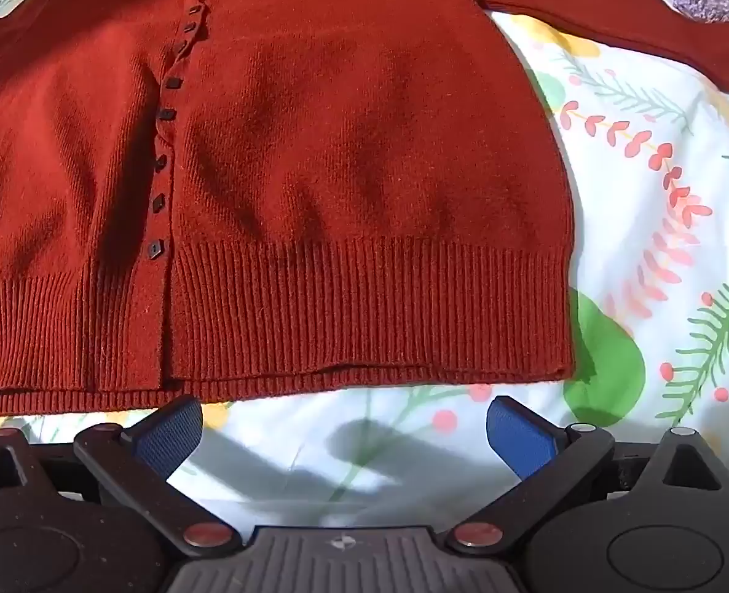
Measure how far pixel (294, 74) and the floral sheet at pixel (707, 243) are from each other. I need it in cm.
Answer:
Approx. 27 cm
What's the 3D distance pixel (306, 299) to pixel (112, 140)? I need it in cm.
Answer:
Approx. 15 cm
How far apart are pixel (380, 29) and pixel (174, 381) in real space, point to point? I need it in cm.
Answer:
Approx. 25 cm
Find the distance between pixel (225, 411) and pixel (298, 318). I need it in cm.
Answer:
Approx. 5 cm
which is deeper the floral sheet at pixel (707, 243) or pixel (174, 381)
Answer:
The floral sheet at pixel (707, 243)
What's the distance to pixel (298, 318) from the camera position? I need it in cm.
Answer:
Approx. 20 cm
